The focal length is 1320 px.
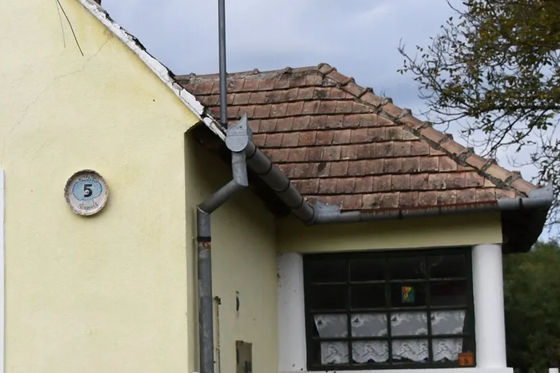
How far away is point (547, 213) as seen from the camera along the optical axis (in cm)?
1321

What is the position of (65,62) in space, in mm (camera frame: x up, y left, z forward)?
(1018, 1749, 10683)

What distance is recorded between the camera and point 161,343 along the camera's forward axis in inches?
403

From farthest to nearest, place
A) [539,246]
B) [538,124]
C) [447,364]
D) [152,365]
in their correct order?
[539,246] → [538,124] → [447,364] → [152,365]

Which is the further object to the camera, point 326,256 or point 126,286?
point 326,256

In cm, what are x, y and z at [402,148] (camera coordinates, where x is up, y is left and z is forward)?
(39, -124, 1371)

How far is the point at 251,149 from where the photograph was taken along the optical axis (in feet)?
34.1

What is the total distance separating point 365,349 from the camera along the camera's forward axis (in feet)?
43.9

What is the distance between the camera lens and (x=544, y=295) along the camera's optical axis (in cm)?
5418

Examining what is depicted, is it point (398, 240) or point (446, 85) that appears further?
point (446, 85)

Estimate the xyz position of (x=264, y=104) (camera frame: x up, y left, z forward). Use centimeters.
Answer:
(92, 18, 1479)

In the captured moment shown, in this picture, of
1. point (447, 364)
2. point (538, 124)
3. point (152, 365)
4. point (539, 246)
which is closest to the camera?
point (152, 365)

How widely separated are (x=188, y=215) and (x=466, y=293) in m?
3.81

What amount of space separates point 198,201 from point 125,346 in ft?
4.43

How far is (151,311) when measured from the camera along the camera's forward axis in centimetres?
1030

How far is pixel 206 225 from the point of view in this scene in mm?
10597

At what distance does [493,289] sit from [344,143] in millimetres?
2187

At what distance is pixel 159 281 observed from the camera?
1032 cm

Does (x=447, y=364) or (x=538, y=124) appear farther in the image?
(x=538, y=124)

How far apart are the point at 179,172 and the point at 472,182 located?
381 centimetres

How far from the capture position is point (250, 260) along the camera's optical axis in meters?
12.4

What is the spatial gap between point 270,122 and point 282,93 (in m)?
0.62

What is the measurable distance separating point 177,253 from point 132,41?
174 centimetres
